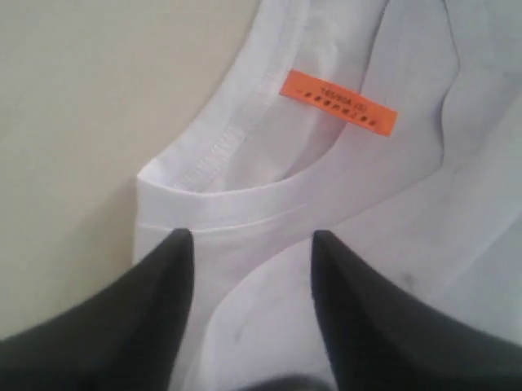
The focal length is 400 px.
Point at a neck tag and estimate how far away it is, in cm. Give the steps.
Location: (338, 103)
Edges: (285, 80), (394, 124)
Apparent size = √((394 - 285)² + (124 - 80)²) = 118 px
Actual size ≈ 5.7 cm
Depth = focal length × actual size / apparent size = 400 × 5.7 / 118 = 19.3 cm
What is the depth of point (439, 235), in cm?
22.7
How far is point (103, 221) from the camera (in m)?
0.173
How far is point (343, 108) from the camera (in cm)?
19.1
